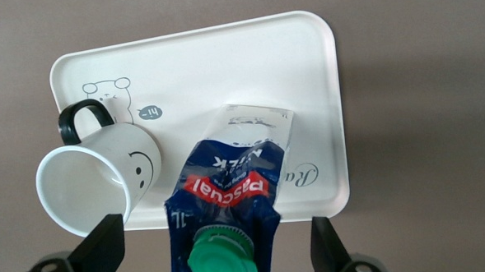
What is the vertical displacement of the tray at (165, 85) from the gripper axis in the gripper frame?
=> Up: 2.5 inches
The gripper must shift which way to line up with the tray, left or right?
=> Left
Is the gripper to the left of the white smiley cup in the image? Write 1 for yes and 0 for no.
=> 0
